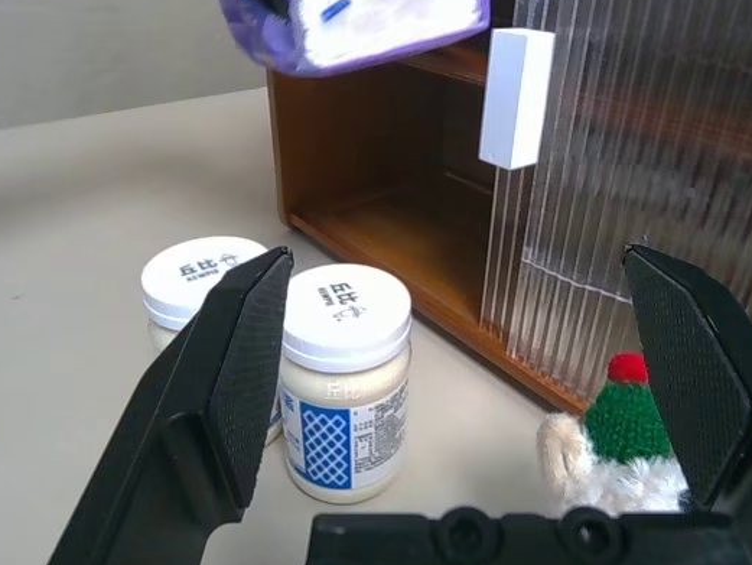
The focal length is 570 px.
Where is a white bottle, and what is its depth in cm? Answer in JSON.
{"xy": [344, 367], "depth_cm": 20.7}
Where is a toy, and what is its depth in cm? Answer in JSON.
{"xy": [611, 461], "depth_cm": 16.9}
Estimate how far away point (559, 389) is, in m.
0.276
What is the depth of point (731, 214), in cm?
19.8
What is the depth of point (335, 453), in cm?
22.3
